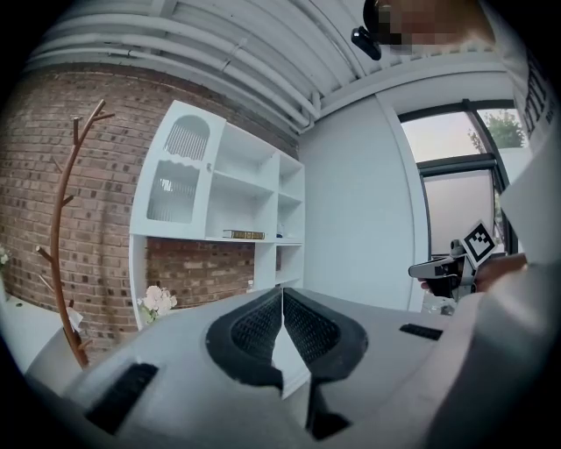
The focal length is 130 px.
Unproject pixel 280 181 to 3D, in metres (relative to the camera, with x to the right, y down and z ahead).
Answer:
(0.005, -0.393, 1.216)

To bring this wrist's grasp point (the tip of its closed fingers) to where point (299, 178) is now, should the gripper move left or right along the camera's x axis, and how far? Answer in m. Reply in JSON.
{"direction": "right", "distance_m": 0.152}

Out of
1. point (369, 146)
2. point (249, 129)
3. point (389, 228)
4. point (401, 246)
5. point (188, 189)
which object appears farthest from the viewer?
point (249, 129)

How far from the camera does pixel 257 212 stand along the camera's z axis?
0.94 metres

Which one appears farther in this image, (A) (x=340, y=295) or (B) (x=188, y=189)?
(A) (x=340, y=295)

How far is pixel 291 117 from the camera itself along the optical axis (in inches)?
49.88

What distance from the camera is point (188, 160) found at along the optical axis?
473 millimetres

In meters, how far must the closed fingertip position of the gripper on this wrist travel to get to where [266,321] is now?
0.04

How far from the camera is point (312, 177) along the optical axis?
1408 millimetres

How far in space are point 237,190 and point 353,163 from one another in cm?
104.4

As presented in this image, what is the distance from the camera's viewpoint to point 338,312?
0.07 m

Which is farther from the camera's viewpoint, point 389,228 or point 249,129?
point 249,129

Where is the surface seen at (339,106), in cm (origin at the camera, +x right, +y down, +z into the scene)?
(66.6, -131.7, 112.2)

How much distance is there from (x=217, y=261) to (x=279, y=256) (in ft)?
1.70

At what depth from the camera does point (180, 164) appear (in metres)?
0.45

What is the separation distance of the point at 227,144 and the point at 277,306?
3.178 feet

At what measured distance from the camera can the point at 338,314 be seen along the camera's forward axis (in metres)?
0.07

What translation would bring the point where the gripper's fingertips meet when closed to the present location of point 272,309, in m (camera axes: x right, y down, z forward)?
(-0.014, 0.014, -0.017)

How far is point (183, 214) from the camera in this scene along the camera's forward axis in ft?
1.89

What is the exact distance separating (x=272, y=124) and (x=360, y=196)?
123.3 cm

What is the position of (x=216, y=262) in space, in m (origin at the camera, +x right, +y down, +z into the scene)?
(-0.437, 0.270, 0.841)

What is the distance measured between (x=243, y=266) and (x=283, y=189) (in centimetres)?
74.9

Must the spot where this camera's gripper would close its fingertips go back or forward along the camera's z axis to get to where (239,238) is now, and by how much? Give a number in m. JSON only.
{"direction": "forward", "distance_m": 0.558}

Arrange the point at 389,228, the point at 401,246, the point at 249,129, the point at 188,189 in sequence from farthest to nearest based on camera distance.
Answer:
the point at 249,129, the point at 389,228, the point at 401,246, the point at 188,189

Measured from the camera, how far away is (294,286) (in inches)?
38.53

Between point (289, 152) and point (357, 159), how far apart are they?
0.78 m

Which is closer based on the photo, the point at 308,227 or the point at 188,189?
the point at 188,189
